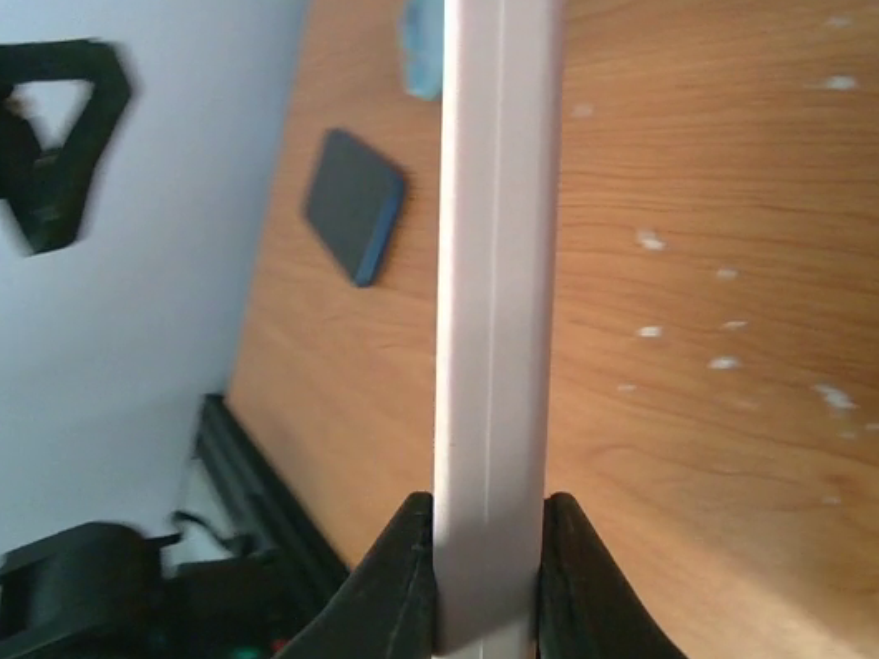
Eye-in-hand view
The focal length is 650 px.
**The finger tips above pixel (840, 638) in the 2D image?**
yes

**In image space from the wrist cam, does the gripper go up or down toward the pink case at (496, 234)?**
up

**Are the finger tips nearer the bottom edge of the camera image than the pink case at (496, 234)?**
yes

